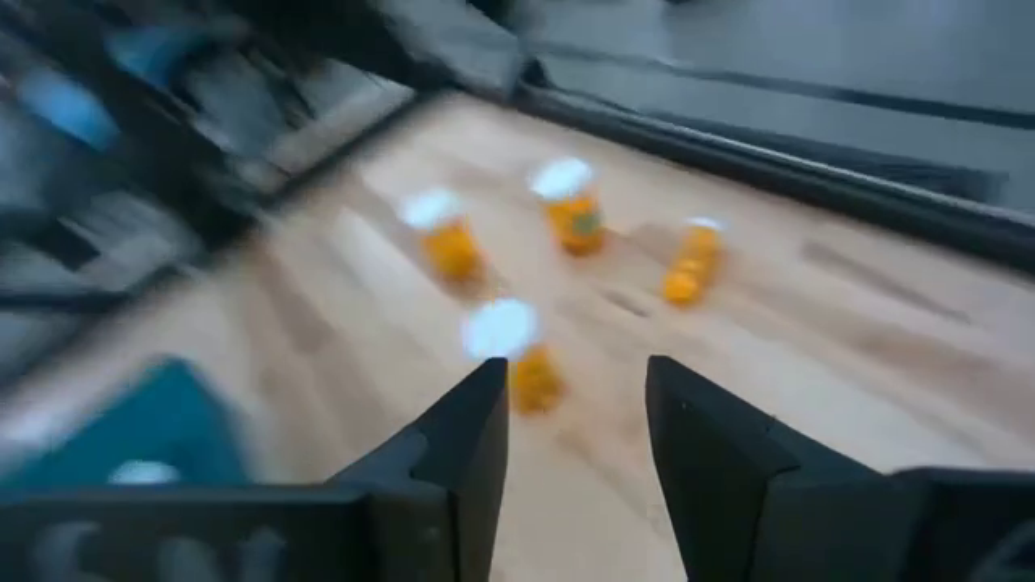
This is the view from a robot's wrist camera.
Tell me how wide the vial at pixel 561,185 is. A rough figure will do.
4 centimetres
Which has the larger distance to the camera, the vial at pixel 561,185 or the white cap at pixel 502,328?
the vial
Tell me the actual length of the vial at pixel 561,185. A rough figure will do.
8 centimetres
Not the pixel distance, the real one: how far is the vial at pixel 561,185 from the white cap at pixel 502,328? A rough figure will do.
14 centimetres
